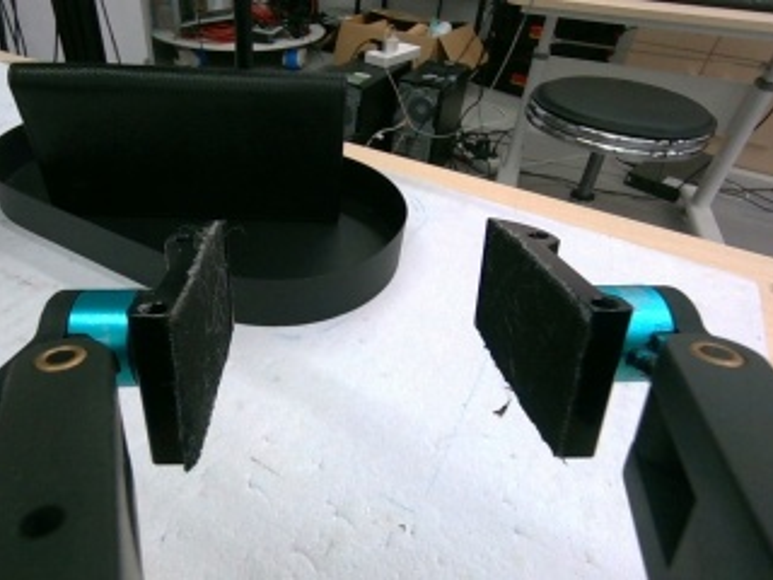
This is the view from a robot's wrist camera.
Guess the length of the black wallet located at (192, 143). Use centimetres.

close to 18.3 cm

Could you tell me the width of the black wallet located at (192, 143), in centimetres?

The black wallet located at (192, 143): about 9.2 cm.

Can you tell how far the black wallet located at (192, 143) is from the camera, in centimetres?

Approximately 30.6 cm.

